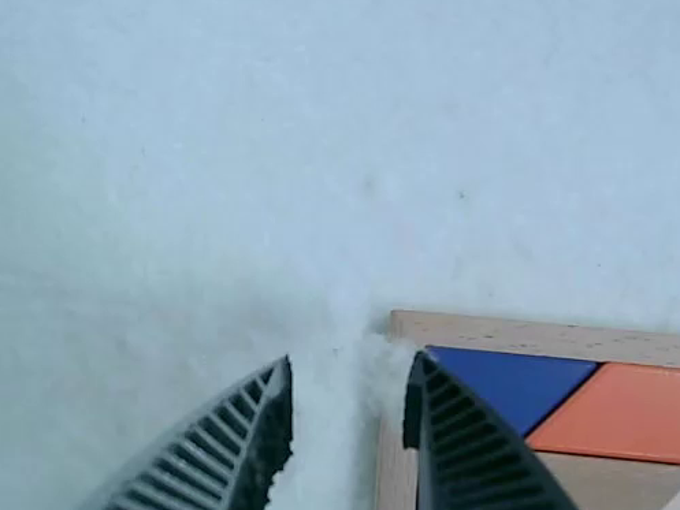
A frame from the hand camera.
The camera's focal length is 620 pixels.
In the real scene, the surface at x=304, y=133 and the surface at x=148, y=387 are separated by 82 mm, point to point.
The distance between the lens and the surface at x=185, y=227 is 169 mm.
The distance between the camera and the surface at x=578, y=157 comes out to 181 mm.
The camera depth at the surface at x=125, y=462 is 156 mm.
